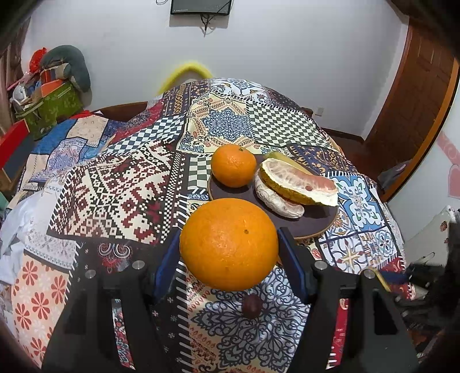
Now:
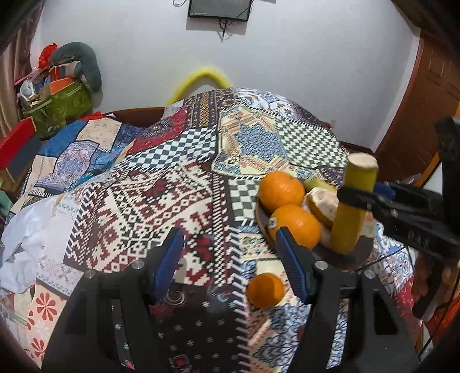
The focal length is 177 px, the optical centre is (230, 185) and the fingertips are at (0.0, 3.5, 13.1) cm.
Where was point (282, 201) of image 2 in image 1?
[231, 170]
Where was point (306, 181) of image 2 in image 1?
[265, 155]
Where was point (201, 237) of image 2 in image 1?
[154, 203]
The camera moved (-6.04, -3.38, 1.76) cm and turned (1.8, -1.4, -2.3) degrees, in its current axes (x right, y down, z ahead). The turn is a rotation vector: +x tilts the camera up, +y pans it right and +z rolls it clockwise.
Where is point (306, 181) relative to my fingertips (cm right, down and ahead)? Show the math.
Match in image 1: (265, 155)
Lens distortion: too large to triangulate
Depth: about 29.0 cm
Right of the camera: about 13.2 cm
Down from the camera: about -0.6 cm
Offset = (right, down, depth) - fingertips = (13.2, -0.6, 29.0) - (0.0, 3.5, 13.1) = (13.2, -4.1, 15.9) cm
Would closing now pinch that exact spot? no
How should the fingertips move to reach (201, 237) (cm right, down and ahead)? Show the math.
Match in image 1: (154, 203)
Lens distortion: too large to triangulate
Depth: about 19.2 cm
Right of the camera: about -3.2 cm
Down from the camera: about 5.9 cm
Offset = (right, down, depth) - fingertips = (-3.2, 5.9, 19.2) - (0.0, 3.5, 13.1) = (-3.2, 2.4, 6.1) cm
Would closing now pinch that exact spot? no
